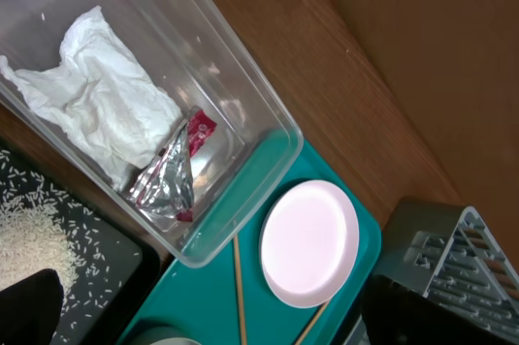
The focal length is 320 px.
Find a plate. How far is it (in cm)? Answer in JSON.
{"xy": [310, 231], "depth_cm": 47.6}
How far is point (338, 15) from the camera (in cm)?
49.4
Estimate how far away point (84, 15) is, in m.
0.31
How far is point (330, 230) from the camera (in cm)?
49.4
